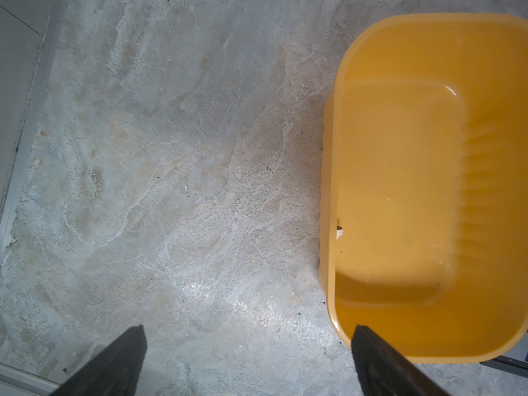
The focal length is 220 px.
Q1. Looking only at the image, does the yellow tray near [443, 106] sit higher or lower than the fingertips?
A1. Higher

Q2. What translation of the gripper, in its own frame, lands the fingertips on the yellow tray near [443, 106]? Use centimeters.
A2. Right by 19.7 cm, up by 7.6 cm and forward by 17.6 cm

